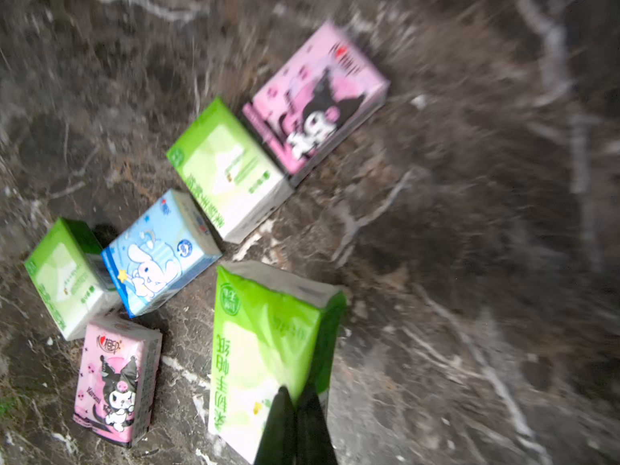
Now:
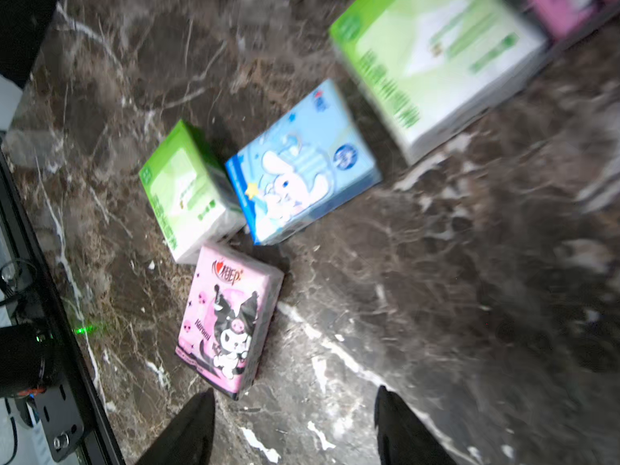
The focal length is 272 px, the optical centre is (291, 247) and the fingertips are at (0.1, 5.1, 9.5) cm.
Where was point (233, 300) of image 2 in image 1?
[116, 366]
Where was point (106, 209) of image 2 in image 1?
out of view
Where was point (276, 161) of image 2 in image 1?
[138, 252]
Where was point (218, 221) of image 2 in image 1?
[99, 301]
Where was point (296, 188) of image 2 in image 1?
[154, 272]
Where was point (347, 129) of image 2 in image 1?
[183, 228]
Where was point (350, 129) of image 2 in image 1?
[185, 229]
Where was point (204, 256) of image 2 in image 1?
[89, 332]
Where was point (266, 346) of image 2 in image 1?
[157, 395]
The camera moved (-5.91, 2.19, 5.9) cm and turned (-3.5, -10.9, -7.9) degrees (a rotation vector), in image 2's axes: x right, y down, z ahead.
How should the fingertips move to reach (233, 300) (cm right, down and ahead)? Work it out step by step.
In image 1: (116, 366)
Lens distortion: small
Corrected for the turn = (116, 366) rotated by (3.5, 10.9, 7.9) degrees = (173, 318)
Parallax in x = 173 − 233 = -60 px
Pixels from centre = 173 − 291 = -118 px
Depth = (focal length × move right − pixels from centre × move ahead) / parallax = (272 × (-5.91) − (-118) × 5.9) / (-60) = (-1607.52 − (-696.2)) / (-60) = -911.32 / (-60) = 15.2 cm
Right of the camera ≈ -3.2 cm
Down from the camera ≈ 2.8 cm
Offset = (right, down, depth) − fingertips = (-3.2, 2.8, 15.2) − (0.1, 5.1, 9.5) = (-3.3, -2.3, 5.7) cm
Would the fingertips close on that exact spot? no
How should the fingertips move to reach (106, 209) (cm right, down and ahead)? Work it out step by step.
In image 1: out of view, so can't triangulate
Depth by eye ≈ 25.6 cm
Right of the camera ≈ -17.5 cm
Down from the camera ≈ -3.3 cm
Offset = (right, down, depth) − fingertips = (-17.5, -3.3, 25.6) − (0.1, 5.1, 9.5) = (-17.6, -8.4, 16.1) cm
Would the fingertips close on that exact spot? no
